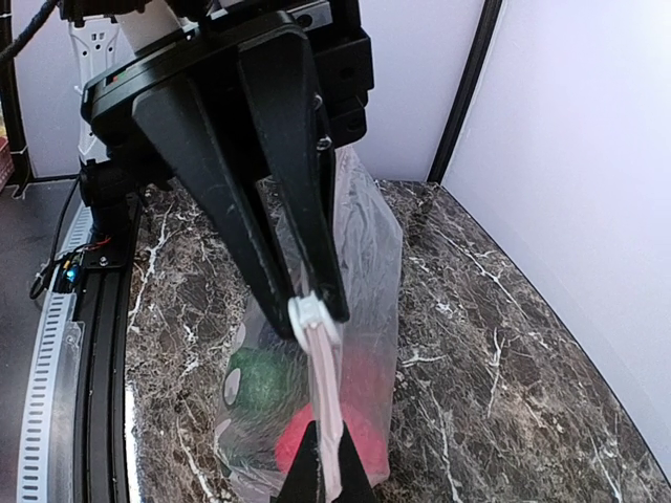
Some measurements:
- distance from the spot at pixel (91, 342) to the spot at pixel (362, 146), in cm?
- Roughly 69.4 cm in a straight line.
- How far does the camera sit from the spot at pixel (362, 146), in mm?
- About 827 mm from the camera.
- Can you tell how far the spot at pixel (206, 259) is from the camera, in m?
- 0.527 m from the camera.
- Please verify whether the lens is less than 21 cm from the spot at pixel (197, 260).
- no
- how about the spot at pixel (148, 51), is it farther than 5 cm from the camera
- yes
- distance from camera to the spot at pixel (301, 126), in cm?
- The depth is 8.5 cm.
